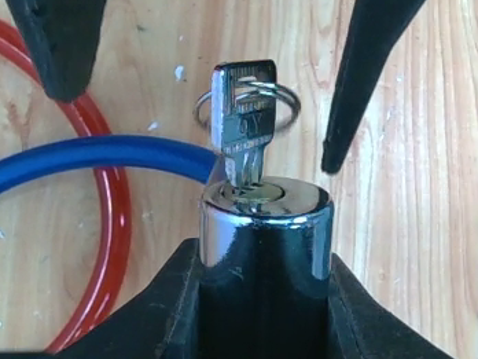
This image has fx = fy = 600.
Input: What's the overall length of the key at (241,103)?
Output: 2.2 cm
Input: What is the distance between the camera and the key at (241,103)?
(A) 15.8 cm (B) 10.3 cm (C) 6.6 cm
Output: (B) 10.3 cm
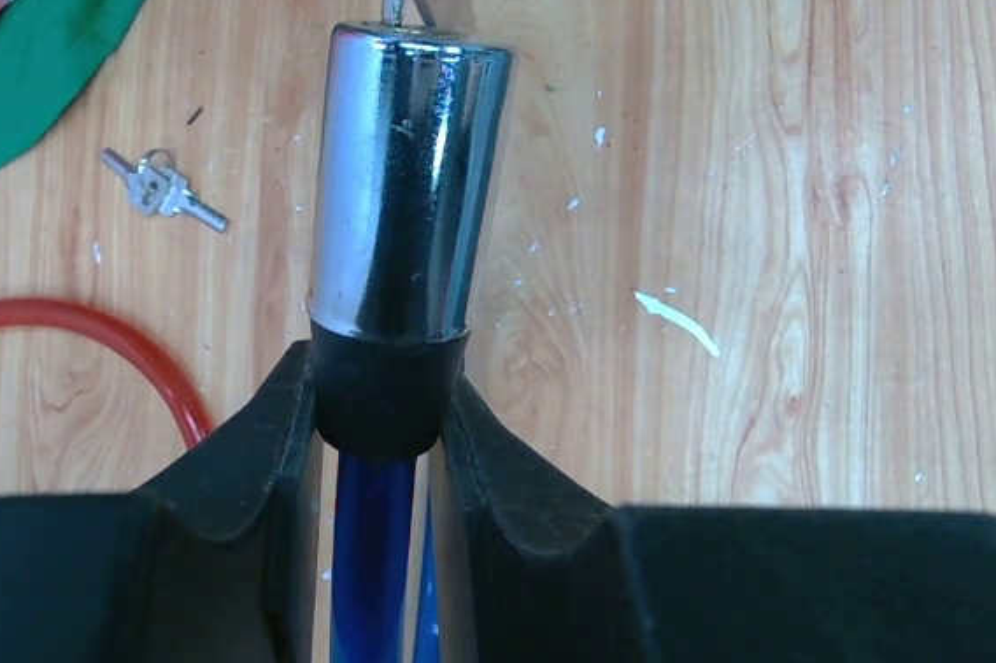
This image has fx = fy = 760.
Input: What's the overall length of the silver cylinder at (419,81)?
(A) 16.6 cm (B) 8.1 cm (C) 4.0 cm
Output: (C) 4.0 cm
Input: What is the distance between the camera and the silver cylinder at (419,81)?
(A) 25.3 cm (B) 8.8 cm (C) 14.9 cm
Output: (B) 8.8 cm
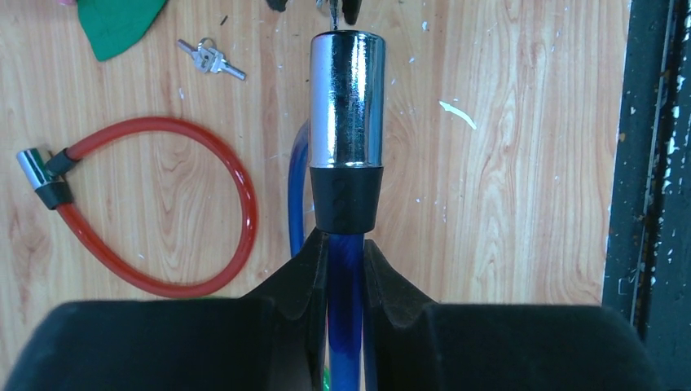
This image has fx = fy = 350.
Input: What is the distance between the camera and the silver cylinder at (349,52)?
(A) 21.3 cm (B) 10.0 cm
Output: (B) 10.0 cm
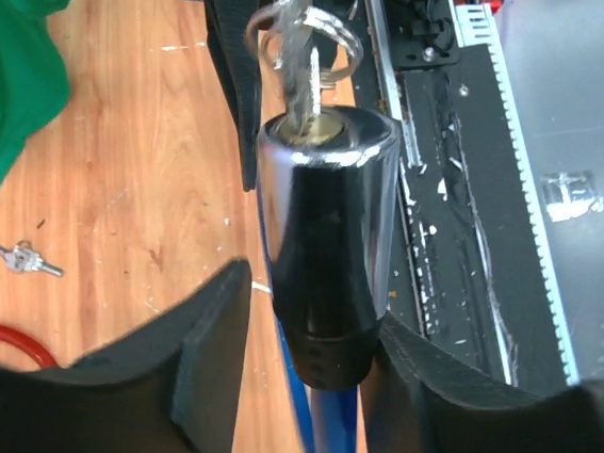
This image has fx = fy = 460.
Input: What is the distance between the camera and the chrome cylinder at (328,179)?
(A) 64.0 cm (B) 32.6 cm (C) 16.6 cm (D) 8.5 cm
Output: (D) 8.5 cm
